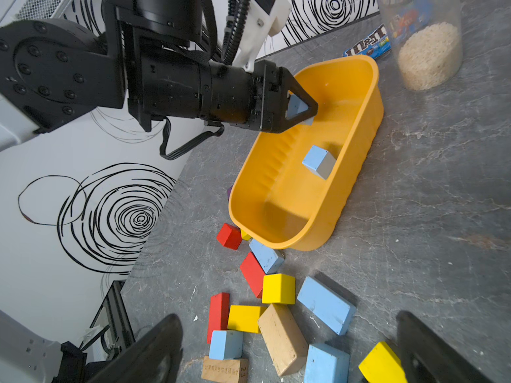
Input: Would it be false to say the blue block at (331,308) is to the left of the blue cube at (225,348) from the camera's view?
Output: yes
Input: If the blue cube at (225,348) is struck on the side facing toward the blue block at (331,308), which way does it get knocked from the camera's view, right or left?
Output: left
